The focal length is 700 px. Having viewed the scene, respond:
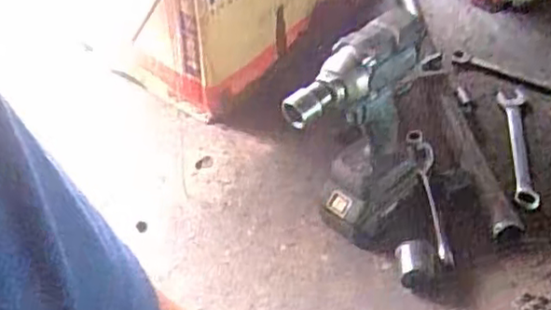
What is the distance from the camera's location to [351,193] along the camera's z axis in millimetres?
839

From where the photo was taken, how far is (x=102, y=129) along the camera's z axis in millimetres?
1204

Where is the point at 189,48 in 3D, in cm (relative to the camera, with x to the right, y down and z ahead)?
(-11.6, -14.4, 94.9)

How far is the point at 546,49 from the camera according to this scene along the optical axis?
115.2 cm

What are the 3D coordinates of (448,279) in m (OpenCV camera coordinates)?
(0.197, 0.142, 0.792)

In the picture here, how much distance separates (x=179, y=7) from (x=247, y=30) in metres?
0.196

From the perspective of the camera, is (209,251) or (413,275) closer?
(413,275)

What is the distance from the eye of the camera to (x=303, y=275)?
2.754 feet

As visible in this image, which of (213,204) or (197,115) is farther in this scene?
(197,115)

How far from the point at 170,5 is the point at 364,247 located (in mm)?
387

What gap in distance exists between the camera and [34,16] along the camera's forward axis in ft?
3.734

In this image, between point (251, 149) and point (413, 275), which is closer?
point (413, 275)

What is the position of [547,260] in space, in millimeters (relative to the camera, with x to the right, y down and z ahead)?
(315, 122, 805)

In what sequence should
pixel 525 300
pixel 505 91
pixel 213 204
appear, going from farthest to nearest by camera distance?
pixel 505 91 → pixel 213 204 → pixel 525 300

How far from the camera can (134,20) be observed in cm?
101.9

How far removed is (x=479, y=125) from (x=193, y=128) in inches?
16.63

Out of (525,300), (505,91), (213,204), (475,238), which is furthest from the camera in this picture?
(505,91)

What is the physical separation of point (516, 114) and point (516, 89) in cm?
5.6

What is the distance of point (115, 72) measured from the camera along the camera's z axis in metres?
1.124

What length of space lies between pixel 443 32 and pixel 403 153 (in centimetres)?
41.7

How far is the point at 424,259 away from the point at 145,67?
0.510m

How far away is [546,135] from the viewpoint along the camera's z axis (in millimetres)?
981

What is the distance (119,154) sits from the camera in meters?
1.130
